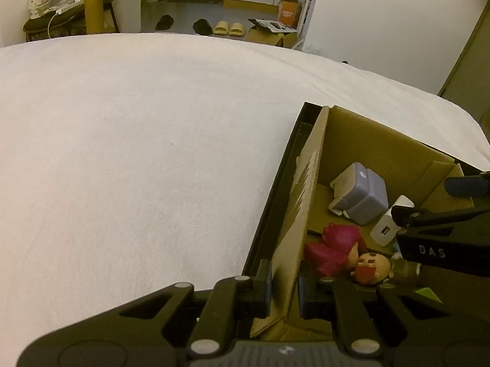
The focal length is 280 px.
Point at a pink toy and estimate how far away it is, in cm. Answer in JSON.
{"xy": [333, 256], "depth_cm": 21.2}
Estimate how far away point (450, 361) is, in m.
0.046
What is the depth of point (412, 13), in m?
1.115
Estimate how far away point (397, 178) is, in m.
0.273
